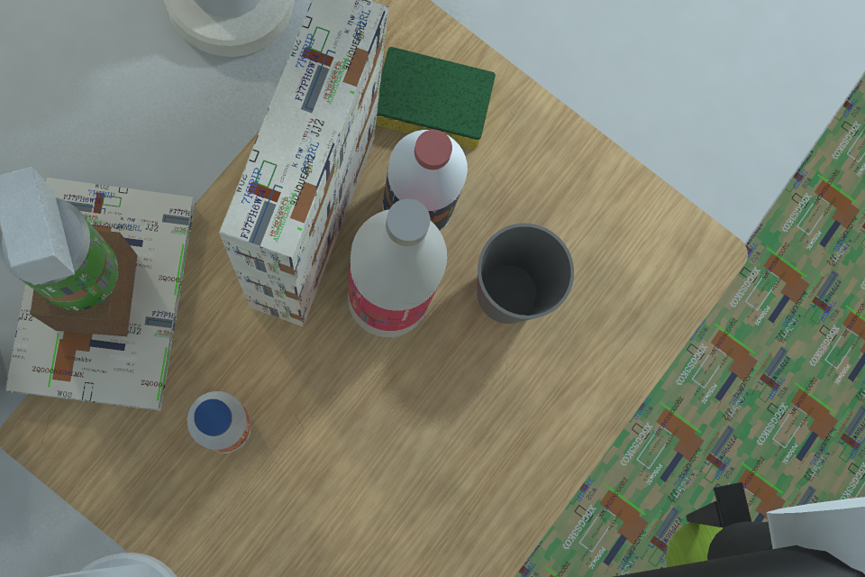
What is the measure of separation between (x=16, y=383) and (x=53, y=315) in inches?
4.53

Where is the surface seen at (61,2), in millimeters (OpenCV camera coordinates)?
(-359, -277, 1119)

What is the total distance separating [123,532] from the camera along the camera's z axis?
1031 mm

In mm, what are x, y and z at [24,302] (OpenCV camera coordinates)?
(-368, 13, 1044)

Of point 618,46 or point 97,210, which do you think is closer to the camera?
point 97,210

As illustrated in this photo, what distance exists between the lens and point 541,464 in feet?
3.524

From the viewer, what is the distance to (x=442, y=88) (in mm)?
1096

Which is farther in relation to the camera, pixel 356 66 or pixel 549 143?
pixel 549 143

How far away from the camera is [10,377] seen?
1030mm

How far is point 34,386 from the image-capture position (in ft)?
3.381

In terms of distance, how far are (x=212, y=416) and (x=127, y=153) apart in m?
0.296

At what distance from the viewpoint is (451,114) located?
109.2 cm

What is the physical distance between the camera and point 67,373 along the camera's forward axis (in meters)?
1.035

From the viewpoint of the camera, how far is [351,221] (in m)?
1.102

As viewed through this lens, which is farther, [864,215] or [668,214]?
[864,215]

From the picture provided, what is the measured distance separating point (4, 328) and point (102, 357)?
9.8 cm

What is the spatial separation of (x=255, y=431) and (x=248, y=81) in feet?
1.107
